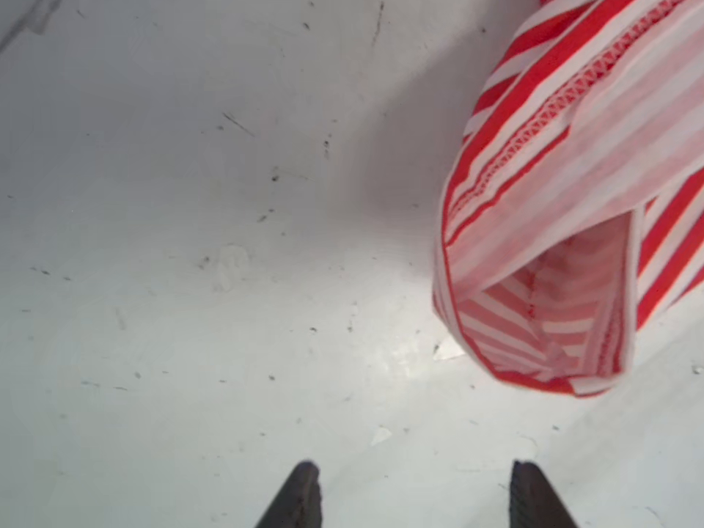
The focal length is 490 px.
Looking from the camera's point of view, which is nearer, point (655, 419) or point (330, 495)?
point (655, 419)

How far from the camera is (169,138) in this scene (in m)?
0.172

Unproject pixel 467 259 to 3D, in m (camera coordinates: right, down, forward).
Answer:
(0.034, -0.002, 0.142)

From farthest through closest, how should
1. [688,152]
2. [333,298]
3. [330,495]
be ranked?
[330,495] → [333,298] → [688,152]

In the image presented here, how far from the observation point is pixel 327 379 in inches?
7.41

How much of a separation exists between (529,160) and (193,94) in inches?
4.31

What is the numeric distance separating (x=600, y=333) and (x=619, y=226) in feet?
0.093

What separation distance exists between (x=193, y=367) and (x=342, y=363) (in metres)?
0.055

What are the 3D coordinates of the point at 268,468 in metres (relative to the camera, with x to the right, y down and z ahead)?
(-0.030, 0.072, 0.203)

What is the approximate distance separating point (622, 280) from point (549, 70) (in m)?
0.055

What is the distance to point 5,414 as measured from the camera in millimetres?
216

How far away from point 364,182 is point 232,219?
0.048m

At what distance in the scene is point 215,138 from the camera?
17.0 centimetres

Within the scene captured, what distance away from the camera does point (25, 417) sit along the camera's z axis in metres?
0.215

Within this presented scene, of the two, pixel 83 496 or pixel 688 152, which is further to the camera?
pixel 83 496

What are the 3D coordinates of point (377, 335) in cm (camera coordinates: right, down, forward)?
(1.0, 2.3, 18.0)

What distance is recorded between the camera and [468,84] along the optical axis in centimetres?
15.0

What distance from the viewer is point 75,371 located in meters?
0.205

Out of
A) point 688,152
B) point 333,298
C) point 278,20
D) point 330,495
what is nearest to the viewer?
point 688,152

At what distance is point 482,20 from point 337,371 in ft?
0.404

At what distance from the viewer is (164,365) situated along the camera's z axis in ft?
0.648

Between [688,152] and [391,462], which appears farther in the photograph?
[391,462]

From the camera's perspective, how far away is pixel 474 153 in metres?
0.125
